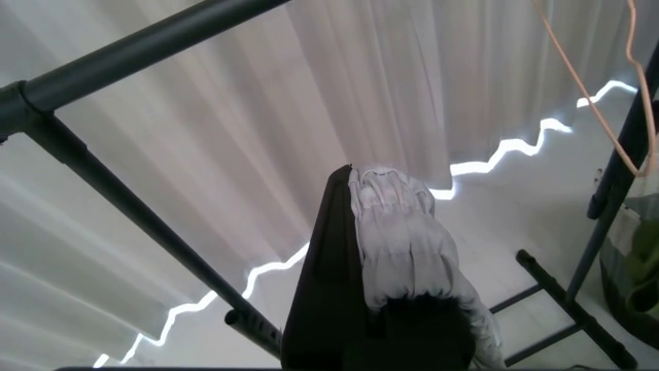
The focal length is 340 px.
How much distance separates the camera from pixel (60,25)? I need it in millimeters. 719 mm
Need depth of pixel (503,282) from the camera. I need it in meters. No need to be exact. 1.16 m
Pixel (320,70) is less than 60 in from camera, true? yes
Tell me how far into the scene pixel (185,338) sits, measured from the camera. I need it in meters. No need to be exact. 1.39 m
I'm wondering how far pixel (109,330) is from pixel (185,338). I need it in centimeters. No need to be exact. 30 cm
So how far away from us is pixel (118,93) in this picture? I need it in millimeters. 847 mm
